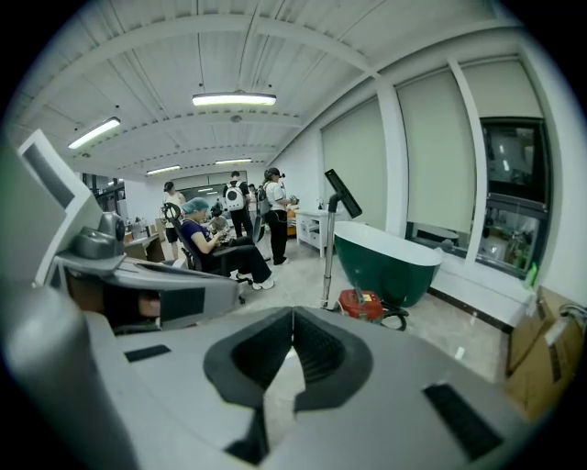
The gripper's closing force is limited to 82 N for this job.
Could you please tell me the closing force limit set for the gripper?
The closing force limit is 82 N.
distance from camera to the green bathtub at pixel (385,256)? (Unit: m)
1.06 m
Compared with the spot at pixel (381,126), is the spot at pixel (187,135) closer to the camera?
no
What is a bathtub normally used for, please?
Bathing in water
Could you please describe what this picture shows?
A wide-angle view from a gripper shows a bright indoor workspace with several people, a bathtub by the windows and boxes on the right.
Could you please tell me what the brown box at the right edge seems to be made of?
Cardboard
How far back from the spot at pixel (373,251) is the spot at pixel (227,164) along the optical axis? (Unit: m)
3.29 m
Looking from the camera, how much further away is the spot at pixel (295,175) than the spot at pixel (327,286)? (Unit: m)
2.98 m
